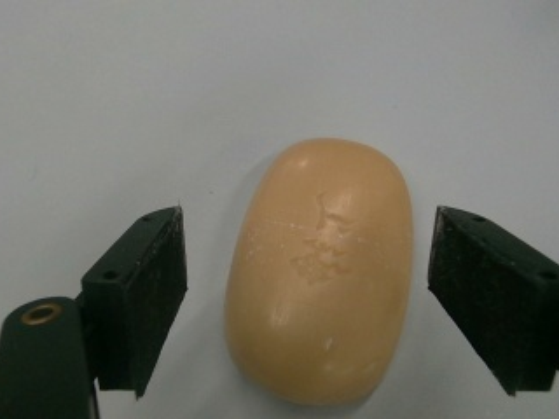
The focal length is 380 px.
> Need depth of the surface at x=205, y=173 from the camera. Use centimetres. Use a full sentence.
Looking through the camera, the surface at x=205, y=173 is about 16.1 centimetres away.
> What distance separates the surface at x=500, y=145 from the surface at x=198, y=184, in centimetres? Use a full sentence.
The real-world distance between the surface at x=500, y=145 and the surface at x=198, y=184 is approximately 12.8 centimetres.
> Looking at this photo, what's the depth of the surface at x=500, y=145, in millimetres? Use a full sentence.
From the lens, the surface at x=500, y=145 is about 162 millimetres away.
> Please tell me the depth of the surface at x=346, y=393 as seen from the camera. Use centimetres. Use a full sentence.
The camera is separated from the surface at x=346, y=393 by 10.8 centimetres.
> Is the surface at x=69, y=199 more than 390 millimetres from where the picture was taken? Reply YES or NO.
NO.
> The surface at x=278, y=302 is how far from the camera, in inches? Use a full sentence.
The camera is separated from the surface at x=278, y=302 by 4.5 inches.
